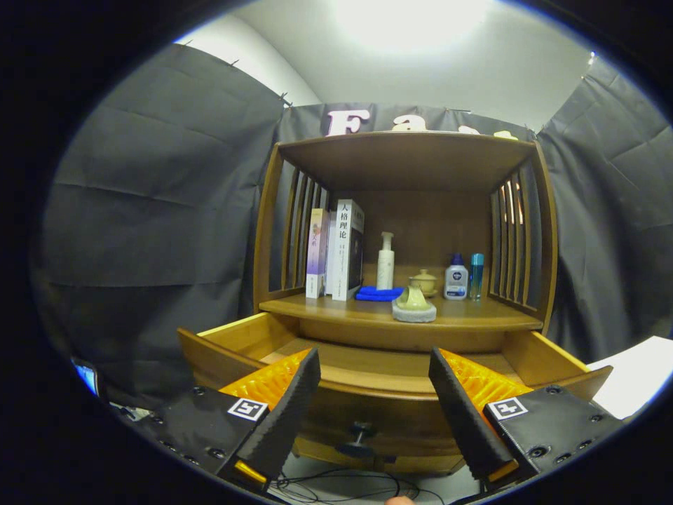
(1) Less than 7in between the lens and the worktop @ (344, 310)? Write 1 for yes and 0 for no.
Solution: 0
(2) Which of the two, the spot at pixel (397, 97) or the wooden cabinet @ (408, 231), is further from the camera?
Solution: spot at pixel (397, 97)
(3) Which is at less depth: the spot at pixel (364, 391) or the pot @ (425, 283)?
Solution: spot at pixel (364, 391)
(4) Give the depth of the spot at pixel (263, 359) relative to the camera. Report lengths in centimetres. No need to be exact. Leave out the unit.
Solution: 38
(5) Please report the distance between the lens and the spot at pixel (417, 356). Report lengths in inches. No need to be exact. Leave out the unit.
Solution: 15
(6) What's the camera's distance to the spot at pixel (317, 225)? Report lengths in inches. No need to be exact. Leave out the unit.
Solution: 21
